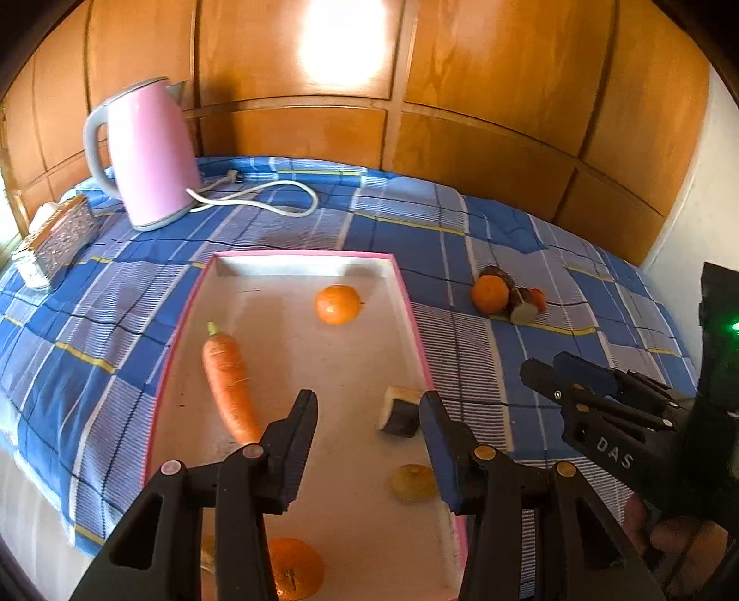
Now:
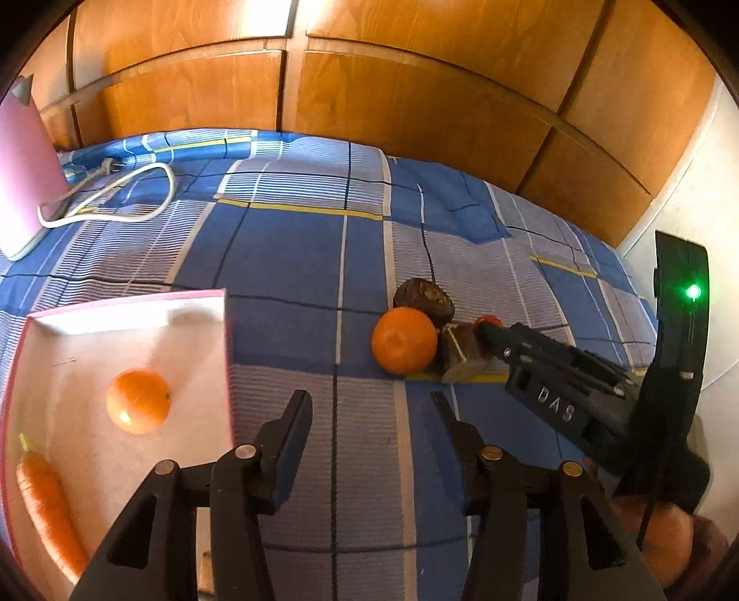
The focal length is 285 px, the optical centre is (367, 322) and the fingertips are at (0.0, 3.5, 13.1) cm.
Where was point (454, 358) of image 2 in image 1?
[518, 303]
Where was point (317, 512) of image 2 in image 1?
[449, 378]
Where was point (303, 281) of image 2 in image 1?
[423, 263]
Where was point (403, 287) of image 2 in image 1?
[485, 270]
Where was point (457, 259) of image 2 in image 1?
[512, 261]
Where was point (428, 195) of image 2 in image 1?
[490, 222]
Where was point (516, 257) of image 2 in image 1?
[550, 262]
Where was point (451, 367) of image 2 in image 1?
[517, 308]
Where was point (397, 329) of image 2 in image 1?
[488, 284]
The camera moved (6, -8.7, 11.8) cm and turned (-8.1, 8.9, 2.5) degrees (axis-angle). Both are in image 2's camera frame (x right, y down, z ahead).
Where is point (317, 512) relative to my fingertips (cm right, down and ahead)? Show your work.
In image 1: (449, 378)
Lens distortion: too large to triangulate
Depth by eye ≈ 12.1 cm
Right of the camera ≈ -2.5 cm
Down from the camera ≈ 9.8 cm
Offset = (right, down, depth) - fingertips = (-2.5, 9.8, 12.1) - (0.0, 3.5, 13.1) = (-2.5, 6.3, -1.0) cm
Is that point where the fingertips would close? no
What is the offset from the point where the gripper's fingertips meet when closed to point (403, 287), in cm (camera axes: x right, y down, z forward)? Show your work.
In image 1: (485, 270)
Lens distortion: too large to triangulate
Depth by eye ≈ 19.7 cm
Right of the camera = (x - centre x) × depth / focal length = (403 - 367) × 19.7 / 285 = 2.5 cm
Down from the camera = (y - centre y) × depth / focal length = (287 - 322) × 19.7 / 285 = -2.4 cm
Offset = (right, down, depth) - fingertips = (2.5, -2.4, 19.7) - (0.0, 3.5, 13.1) = (2.5, -5.9, 6.6) cm
Is that point where the fingertips would close? no
